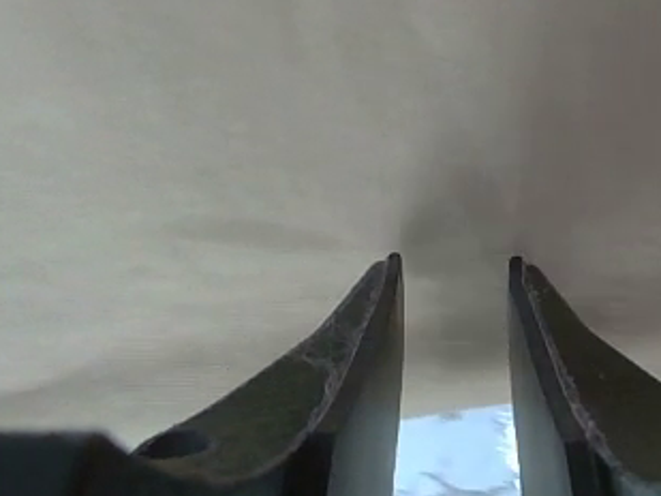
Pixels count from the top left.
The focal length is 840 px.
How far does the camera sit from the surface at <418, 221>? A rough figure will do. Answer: Around 6 inches
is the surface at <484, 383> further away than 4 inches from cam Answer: Yes
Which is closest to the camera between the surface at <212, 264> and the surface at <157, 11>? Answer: The surface at <157, 11>
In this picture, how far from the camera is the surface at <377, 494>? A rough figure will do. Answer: Around 4 inches
